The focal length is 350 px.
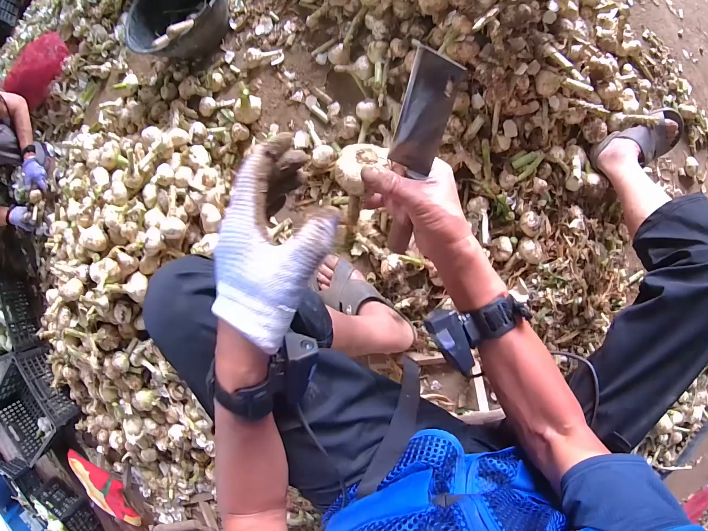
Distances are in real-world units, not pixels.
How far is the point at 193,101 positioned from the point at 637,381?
3.359 ft

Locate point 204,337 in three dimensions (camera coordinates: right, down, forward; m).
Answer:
(-0.135, 0.065, 0.284)

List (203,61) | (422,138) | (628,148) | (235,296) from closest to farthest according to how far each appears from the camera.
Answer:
1. (235,296)
2. (422,138)
3. (628,148)
4. (203,61)

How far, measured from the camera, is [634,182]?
1.470ft

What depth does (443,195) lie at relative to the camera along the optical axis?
1.105 feet

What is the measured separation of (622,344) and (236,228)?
0.41 m

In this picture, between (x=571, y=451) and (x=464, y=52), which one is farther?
(x=464, y=52)

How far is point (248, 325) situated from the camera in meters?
0.23

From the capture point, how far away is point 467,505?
224 millimetres

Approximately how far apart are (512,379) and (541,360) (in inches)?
1.48

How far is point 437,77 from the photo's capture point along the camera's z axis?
0.895ft

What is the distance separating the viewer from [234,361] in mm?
238

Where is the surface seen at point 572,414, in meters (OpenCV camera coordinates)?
(0.224, 0.166, 0.288)

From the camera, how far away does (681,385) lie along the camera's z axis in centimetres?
23.4

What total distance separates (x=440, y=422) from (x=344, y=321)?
203 mm

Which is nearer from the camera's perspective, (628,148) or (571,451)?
(571,451)

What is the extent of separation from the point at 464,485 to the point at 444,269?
253 mm

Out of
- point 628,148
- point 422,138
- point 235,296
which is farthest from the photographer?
point 628,148

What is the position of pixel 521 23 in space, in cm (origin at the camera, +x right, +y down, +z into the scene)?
(27.1, -41.0, 42.7)

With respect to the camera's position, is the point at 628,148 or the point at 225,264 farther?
the point at 628,148

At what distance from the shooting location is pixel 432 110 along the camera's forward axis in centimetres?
29.4

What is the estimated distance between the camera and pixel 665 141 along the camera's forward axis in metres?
0.48

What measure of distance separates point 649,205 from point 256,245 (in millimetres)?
556
